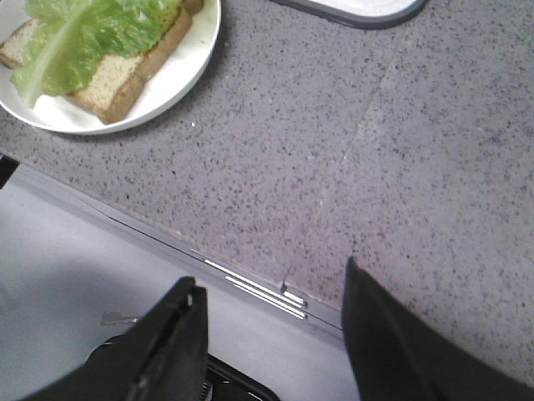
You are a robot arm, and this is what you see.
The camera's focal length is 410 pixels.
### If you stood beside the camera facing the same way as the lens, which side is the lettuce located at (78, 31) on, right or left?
left

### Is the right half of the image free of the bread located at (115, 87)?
yes

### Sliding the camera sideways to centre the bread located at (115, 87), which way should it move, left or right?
left

